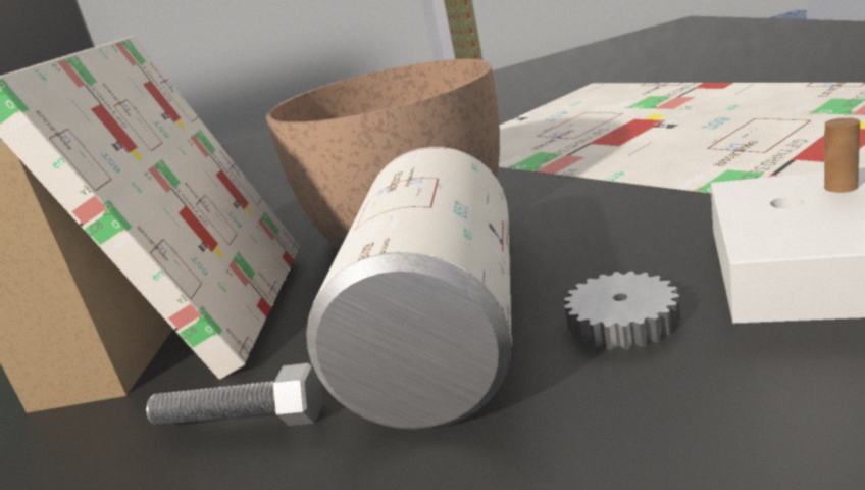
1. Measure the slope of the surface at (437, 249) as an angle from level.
About 27 deg
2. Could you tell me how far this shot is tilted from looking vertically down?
About 67 deg
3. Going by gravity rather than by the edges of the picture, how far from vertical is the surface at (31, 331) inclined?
About 0 deg
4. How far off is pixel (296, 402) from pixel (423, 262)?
About 77 mm
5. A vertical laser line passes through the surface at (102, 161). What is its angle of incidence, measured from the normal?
About 69 deg
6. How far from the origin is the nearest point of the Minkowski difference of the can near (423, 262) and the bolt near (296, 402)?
About 12 mm
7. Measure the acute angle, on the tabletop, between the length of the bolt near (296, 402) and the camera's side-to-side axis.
About 7 deg
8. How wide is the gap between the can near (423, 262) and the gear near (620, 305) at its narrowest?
About 23 mm
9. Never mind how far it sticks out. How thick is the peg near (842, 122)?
About 12 mm
